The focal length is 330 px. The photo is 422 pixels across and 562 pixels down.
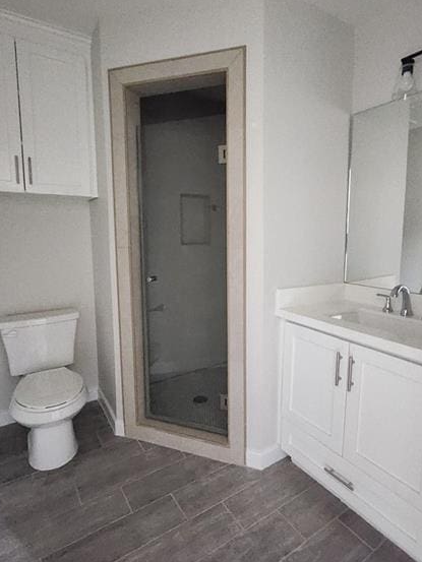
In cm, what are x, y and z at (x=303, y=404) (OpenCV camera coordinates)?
(47, 62, 168)

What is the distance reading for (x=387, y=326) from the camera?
1.65 metres

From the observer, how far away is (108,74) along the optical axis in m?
1.80

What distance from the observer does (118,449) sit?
2.02m

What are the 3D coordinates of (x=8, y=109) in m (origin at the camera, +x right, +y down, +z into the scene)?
(-1.09, -0.93, 1.82)

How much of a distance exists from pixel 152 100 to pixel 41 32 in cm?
71

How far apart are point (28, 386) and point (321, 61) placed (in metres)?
2.41

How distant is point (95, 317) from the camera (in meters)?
2.48

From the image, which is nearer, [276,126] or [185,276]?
[276,126]

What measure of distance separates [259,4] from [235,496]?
232cm

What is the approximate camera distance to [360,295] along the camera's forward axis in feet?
6.29

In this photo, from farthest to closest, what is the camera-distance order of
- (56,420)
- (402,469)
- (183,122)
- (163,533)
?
(183,122) > (56,420) > (163,533) > (402,469)

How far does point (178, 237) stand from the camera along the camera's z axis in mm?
2863

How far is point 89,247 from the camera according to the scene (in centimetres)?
240

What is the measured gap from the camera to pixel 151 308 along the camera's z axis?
2627 millimetres

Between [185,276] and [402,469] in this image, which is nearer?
[402,469]

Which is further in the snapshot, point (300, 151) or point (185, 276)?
point (185, 276)

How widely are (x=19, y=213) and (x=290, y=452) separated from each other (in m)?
2.15

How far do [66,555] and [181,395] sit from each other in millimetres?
1307

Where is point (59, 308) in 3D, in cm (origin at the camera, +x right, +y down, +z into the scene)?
(-103, 18, 234)

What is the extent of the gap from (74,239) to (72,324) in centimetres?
59

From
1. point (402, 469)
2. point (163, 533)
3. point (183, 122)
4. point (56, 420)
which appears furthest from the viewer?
point (183, 122)

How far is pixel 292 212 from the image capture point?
1.72 metres
